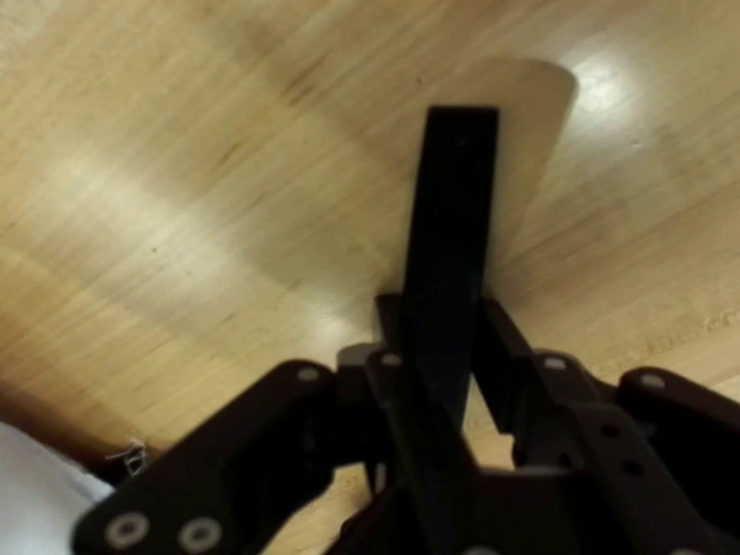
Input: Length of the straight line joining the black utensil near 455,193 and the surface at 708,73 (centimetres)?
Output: About 6.1 cm.
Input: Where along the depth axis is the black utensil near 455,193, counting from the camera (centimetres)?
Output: It's roughly 14.4 cm from the lens.
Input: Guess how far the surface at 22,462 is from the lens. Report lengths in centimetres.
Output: Approximately 17.7 cm.
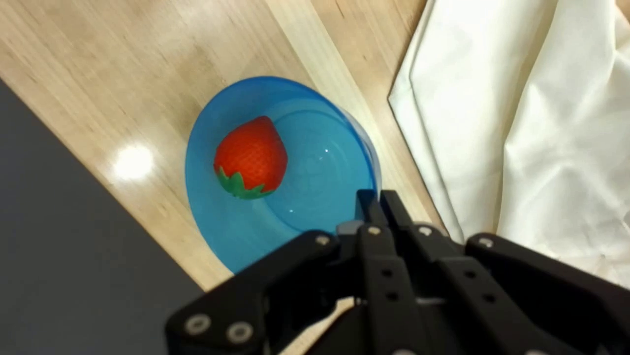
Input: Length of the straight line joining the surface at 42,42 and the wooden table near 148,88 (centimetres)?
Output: About 7.0 cm.
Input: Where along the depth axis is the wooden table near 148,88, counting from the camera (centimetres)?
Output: It's roughly 25.8 cm from the lens.
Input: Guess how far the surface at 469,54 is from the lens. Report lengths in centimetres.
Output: Approximately 27.1 cm.
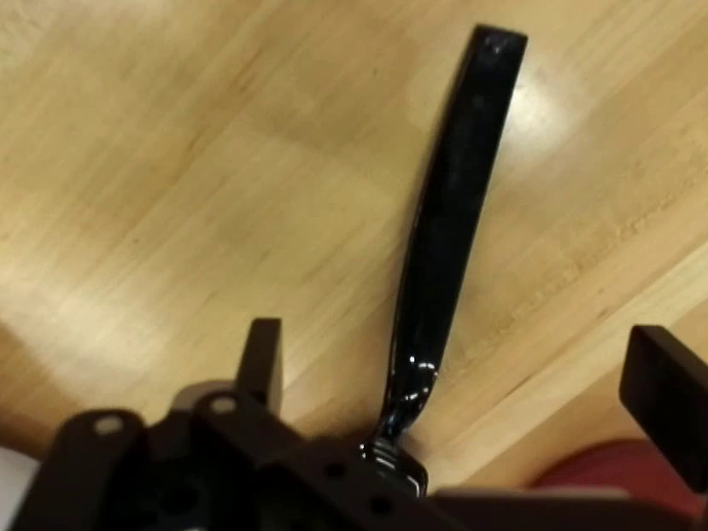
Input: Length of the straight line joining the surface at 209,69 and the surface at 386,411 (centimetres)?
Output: About 13.2 cm.
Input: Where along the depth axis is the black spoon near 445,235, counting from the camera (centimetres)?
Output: It's roughly 20.0 cm from the lens.
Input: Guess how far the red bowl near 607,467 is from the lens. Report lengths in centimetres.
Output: Approximately 27.6 cm.
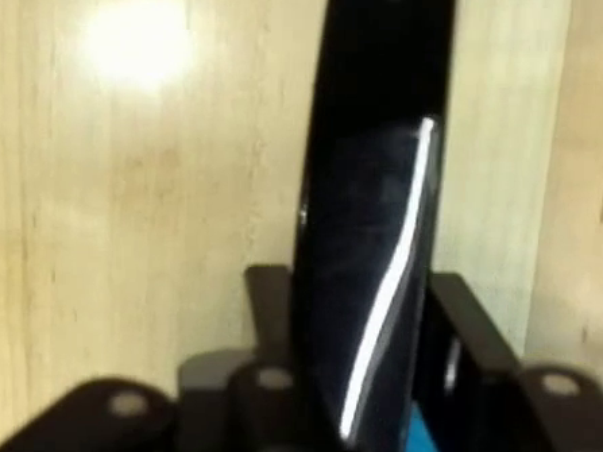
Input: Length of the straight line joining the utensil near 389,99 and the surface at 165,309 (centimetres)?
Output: About 18.7 cm.
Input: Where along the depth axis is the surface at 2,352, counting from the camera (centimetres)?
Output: It's roughly 34.8 cm from the lens.
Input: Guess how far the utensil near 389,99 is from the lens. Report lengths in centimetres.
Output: Approximately 14.8 cm.
